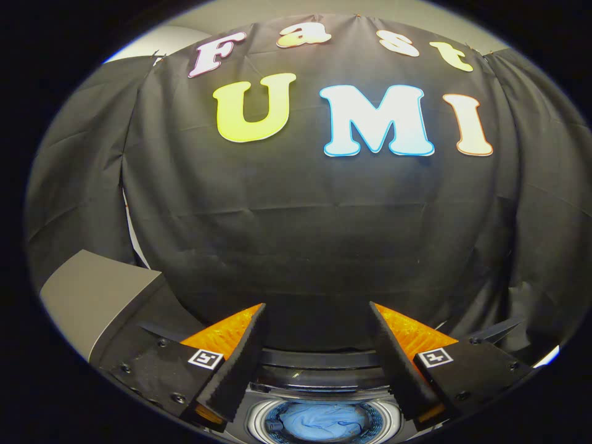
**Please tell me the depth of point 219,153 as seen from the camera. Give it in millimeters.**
673mm

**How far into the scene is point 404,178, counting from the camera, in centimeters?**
56.1cm

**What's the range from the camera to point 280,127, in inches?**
24.7in

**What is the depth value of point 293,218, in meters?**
0.693m

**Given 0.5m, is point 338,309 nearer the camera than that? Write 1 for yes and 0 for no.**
0

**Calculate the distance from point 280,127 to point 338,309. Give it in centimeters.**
82.1cm

